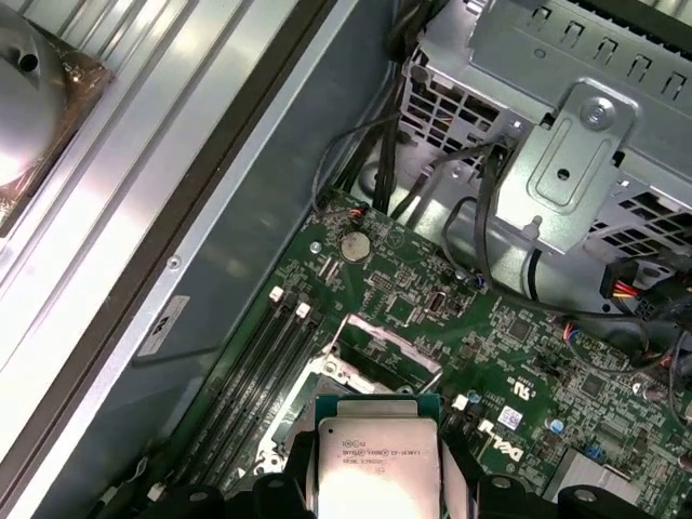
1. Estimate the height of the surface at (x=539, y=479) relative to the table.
0.6 in
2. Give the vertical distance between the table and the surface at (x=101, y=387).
6.7 in
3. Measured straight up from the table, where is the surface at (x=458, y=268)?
0.7 in
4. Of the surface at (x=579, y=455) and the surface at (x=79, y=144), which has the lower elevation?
The surface at (x=79, y=144)
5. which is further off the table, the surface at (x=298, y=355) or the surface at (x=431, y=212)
The surface at (x=298, y=355)
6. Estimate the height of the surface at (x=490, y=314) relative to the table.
0.6 in
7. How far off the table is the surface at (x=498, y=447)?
0.6 in
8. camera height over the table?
12.3 in
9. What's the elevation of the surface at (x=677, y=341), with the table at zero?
1.0 in
